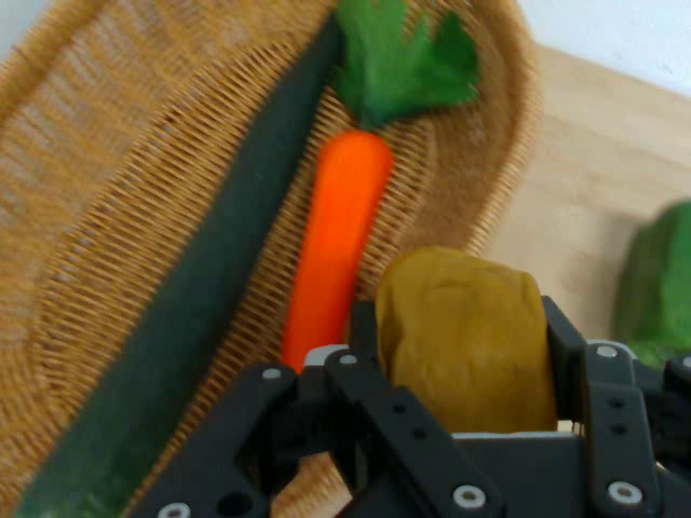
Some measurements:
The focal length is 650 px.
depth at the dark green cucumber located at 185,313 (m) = 0.291
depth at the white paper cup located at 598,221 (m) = can't see any white paper cup
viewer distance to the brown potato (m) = 0.163
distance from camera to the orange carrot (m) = 0.321
